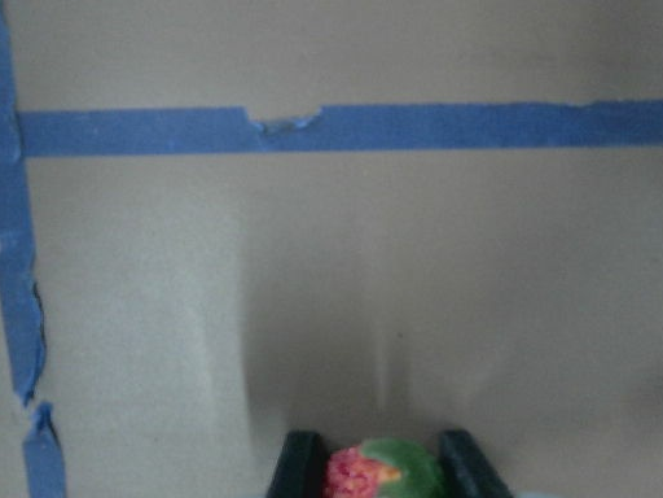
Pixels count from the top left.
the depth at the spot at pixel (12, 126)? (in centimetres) Somewhere near 13.1 centimetres.
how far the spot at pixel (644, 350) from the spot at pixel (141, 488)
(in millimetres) Approximately 128 millimetres.
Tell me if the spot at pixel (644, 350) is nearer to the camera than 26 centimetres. Yes
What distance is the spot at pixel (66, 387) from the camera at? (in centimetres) Somewhere near 14.5 centimetres.
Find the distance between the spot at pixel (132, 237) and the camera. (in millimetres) 137 millimetres, roughly.
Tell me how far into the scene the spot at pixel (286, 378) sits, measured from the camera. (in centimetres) Around 14.5 centimetres.
